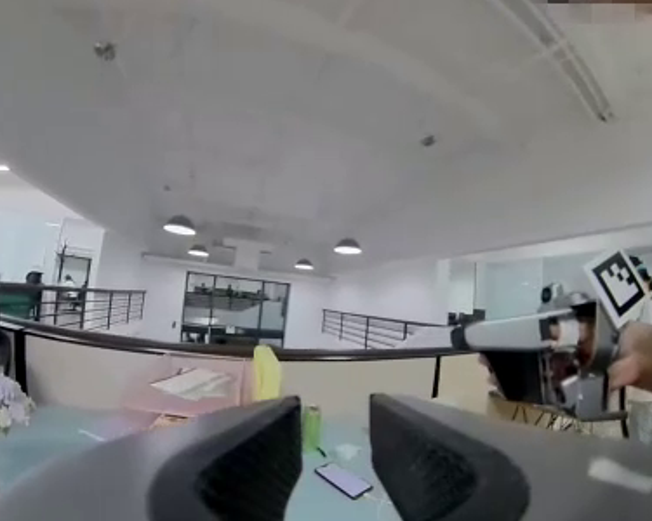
From the viewpoint of this photo, the point at (445, 120) is 302 cm away.
The camera depth at the point at (254, 68) is 251 cm.
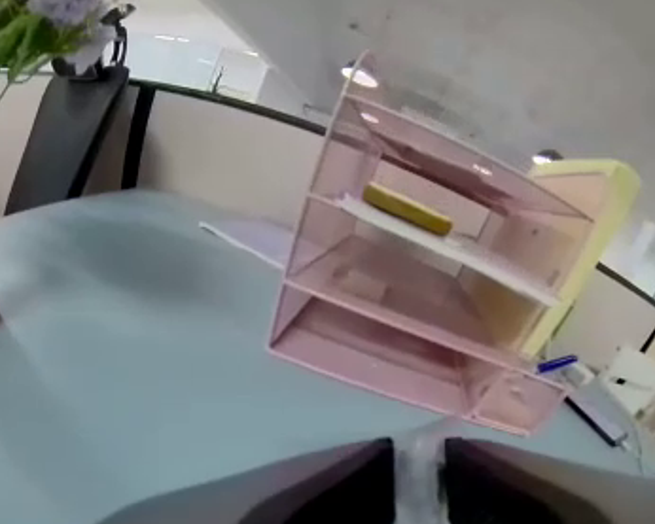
From the viewpoint of this photo, the point at (390, 40) is 423 cm away.
The camera depth at the point at (470, 84) is 425 cm.
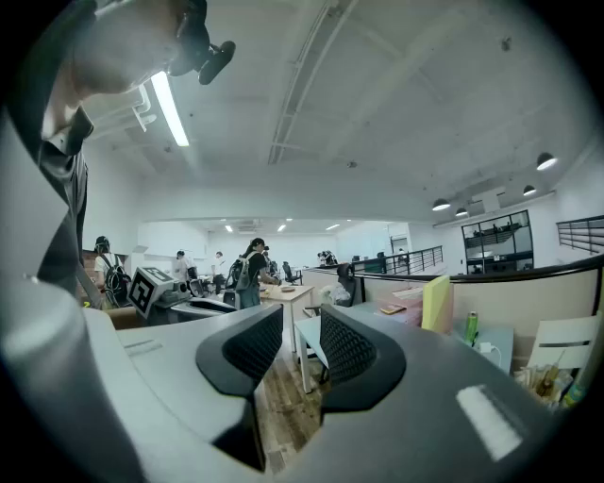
From the viewpoint of this photo, the point at (414, 145) is 261 cm away.
The camera depth at the point at (377, 177) is 402 cm.
